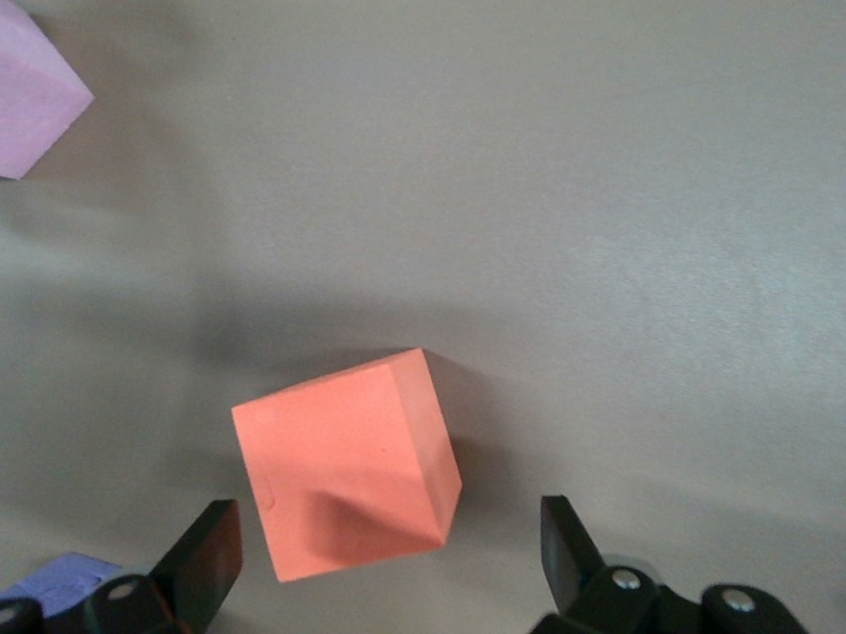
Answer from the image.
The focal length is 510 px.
Listing them right to left as the camera sees them, which should I name first, the orange block at (348, 452) or the purple block at (42, 93)?
Answer:
the orange block
Tap the orange block at (348, 452) on its side farthest from the purple block at (42, 93). Does it scoot right or left as the camera sees it?
Answer:
left
